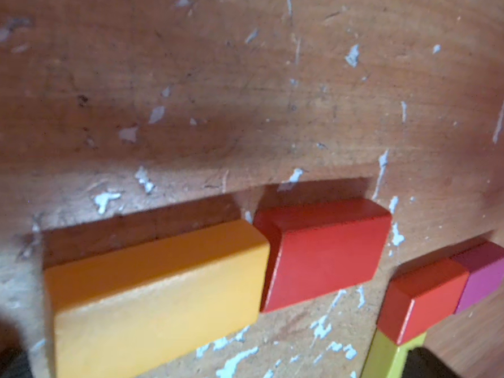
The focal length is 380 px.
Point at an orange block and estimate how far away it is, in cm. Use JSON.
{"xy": [421, 301], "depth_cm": 19.5}
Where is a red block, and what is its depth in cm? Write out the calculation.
Location: (327, 240)
Opposite edges: (320, 203), (329, 292)
Apparent span = sqrt((329 - 320)**2 + (292 - 203)**2) = 89 px
Real span ~ 3.1 cm
Depth = focal length * real span / apparent span = 380 * 3.1 / 89 = 13.2 cm
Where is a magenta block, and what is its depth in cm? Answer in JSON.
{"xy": [485, 259], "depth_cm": 24.0}
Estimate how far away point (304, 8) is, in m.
0.109
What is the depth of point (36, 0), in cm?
7.3
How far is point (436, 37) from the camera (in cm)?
14.9
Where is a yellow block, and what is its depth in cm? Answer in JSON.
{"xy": [138, 304], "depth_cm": 9.0}
